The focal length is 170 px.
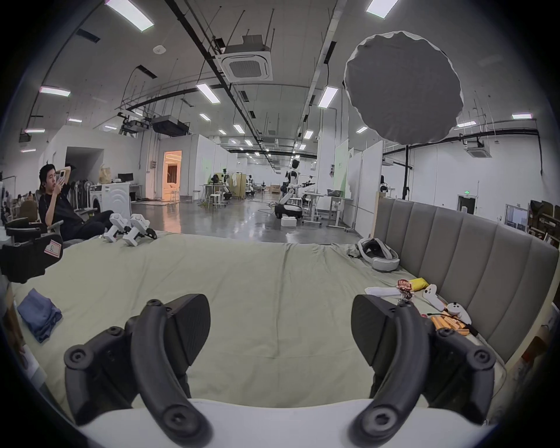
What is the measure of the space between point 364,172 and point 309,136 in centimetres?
455.3

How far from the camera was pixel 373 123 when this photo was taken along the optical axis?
0.91 metres

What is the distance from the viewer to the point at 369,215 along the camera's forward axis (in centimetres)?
263.7

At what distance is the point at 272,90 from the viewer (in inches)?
198.03

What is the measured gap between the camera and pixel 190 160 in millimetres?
6044

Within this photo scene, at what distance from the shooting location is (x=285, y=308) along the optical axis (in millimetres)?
454

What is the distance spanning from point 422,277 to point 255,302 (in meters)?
0.73

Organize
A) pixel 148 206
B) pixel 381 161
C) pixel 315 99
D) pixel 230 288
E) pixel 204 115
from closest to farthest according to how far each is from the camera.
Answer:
pixel 230 288
pixel 381 161
pixel 148 206
pixel 315 99
pixel 204 115

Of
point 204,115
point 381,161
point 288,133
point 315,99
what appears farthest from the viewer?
point 288,133

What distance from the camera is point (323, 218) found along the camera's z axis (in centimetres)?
475.0

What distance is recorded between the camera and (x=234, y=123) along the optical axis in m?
6.40

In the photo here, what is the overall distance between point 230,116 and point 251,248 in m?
7.41

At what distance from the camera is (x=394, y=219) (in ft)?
2.66

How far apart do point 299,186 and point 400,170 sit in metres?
6.85

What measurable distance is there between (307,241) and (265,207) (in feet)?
10.25

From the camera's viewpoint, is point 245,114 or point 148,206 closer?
point 148,206

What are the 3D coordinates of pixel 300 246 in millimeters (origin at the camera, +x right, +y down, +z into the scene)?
(129, 134, 1019)

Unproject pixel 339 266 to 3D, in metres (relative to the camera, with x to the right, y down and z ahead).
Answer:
(0.287, 0.202, 0.747)

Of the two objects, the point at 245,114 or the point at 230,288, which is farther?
the point at 245,114

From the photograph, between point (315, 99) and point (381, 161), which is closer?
point (381, 161)

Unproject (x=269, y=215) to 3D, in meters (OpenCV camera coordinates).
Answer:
(-0.306, -0.262, 4.626)

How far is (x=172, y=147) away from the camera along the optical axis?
583.5 cm

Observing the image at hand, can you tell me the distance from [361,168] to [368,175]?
430mm
